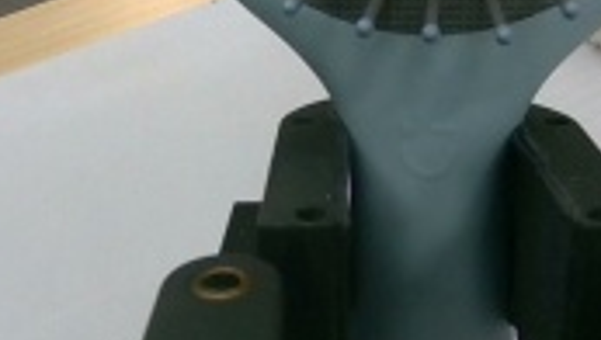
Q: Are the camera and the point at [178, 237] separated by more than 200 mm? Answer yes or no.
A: yes
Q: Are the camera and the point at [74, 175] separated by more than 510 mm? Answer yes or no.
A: no
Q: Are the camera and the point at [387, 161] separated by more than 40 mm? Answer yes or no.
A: yes
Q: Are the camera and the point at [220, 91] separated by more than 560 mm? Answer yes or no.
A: no
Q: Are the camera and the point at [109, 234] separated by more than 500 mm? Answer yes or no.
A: no
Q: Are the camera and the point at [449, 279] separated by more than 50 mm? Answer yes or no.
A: yes
